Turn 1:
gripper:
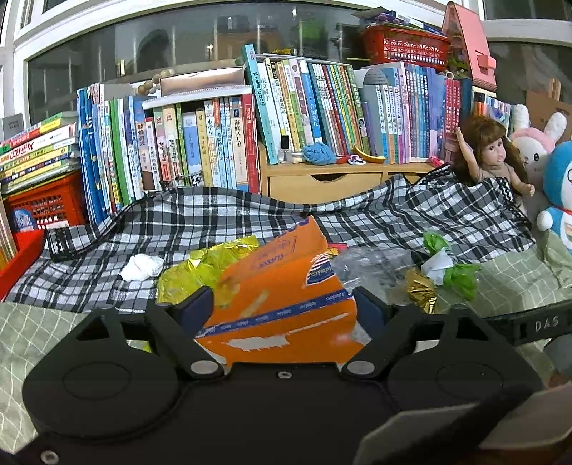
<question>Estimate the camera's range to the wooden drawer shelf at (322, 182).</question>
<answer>Roughly 51.3 centimetres.</answer>
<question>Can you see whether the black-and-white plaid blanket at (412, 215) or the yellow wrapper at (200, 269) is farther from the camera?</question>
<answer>The black-and-white plaid blanket sits farther back.</answer>
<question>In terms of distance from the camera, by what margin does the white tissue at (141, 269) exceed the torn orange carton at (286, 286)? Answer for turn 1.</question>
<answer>The white tissue at (141, 269) is farther by 15.4 centimetres.</answer>
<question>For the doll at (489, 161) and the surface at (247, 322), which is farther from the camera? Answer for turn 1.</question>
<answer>The doll at (489, 161), by depth.</answer>
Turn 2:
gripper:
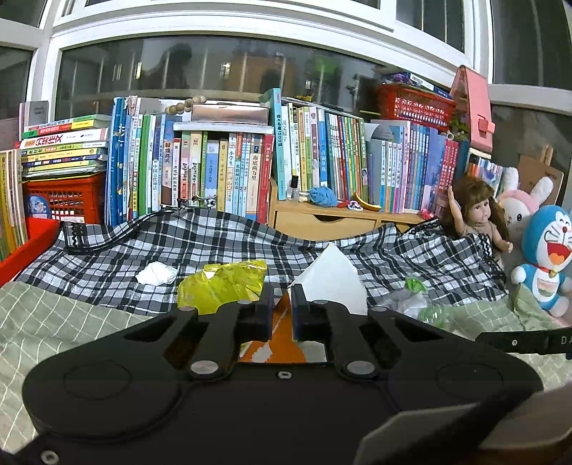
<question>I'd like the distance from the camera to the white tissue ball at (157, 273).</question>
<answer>Maybe 37.6 centimetres.</answer>
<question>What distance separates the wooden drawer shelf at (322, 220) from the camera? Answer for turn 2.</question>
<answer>I'd say 59.4 centimetres.</answer>
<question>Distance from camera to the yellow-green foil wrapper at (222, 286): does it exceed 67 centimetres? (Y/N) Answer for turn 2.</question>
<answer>N.</answer>
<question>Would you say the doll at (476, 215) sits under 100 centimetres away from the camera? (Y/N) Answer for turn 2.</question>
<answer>Y.</answer>
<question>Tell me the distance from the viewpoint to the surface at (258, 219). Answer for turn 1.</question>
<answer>Depth: 48.8 centimetres.</answer>
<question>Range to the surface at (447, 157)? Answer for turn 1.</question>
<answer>Around 54.5 centimetres.</answer>
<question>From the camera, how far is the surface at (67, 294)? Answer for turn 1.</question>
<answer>It's roughly 28.6 centimetres from the lens.</answer>
